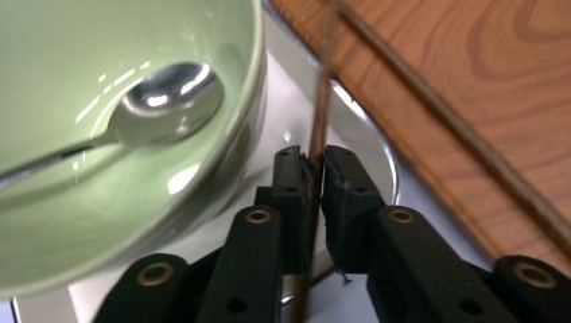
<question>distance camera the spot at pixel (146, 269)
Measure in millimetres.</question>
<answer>58 millimetres</answer>
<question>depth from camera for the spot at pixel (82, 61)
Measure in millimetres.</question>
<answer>127 millimetres</answer>
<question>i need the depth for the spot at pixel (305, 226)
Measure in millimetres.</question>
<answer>80 millimetres</answer>
